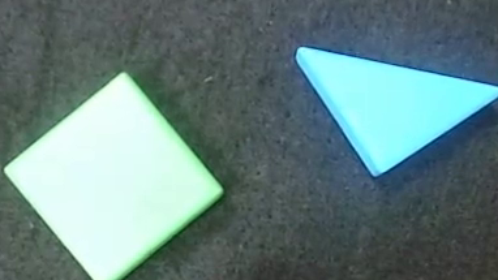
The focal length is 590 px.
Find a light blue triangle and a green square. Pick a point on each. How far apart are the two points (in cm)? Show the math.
Light blue triangle: at (399, 108), depth ≈ 13.3 cm
Green square: at (114, 177), depth ≈ 13.1 cm
Difference across the image ≈ 6.6 cm
Depth difference = 13.3 - 13.1 = 0.2 cm
Straight-line distance = √(difference across the image² + depth difference²) = √(6.6² + 0.2²) = 6.6 cm
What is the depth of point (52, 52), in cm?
14.2
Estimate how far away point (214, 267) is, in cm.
14.1
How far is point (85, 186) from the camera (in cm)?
13.1
